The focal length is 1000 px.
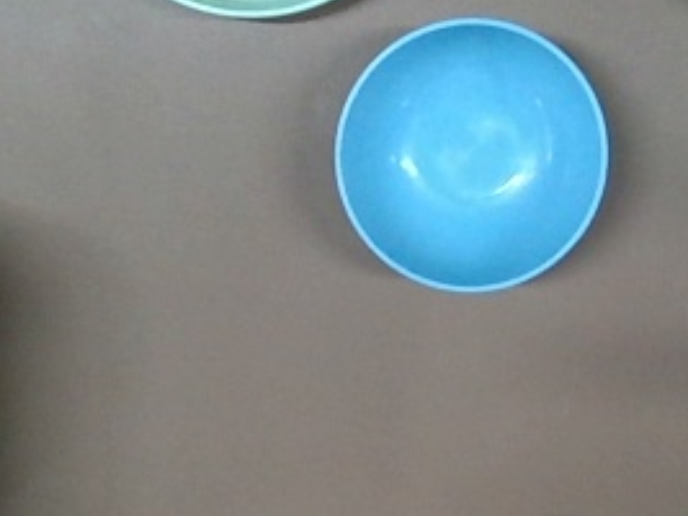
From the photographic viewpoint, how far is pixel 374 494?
601 mm

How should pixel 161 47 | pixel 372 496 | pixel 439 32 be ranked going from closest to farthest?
pixel 439 32, pixel 161 47, pixel 372 496

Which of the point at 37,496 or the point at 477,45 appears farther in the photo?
the point at 37,496

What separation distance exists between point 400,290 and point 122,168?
0.171 meters

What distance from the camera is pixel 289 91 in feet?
1.836

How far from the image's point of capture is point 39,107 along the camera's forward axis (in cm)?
58.1

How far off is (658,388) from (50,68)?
38.7 centimetres

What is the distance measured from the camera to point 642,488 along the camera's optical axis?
57.4cm

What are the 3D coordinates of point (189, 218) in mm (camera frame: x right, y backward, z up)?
(-87, -583, 22)

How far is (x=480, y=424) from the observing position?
1.909 feet

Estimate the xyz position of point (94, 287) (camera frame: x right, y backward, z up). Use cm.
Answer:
(-14.5, -60.0, -1.8)

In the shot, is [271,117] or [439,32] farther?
[271,117]

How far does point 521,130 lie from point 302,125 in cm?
12.1

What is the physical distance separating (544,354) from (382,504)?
0.447ft

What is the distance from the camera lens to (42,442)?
0.626 metres

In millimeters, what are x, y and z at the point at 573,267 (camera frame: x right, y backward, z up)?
(130, -555, -5)

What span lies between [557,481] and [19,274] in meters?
0.340

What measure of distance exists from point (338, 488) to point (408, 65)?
0.257m

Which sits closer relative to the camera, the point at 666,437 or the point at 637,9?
the point at 637,9

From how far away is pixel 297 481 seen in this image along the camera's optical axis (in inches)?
23.88

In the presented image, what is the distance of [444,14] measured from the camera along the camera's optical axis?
1.767ft

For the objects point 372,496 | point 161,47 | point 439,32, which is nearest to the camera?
point 439,32

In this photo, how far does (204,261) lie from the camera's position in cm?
58.7
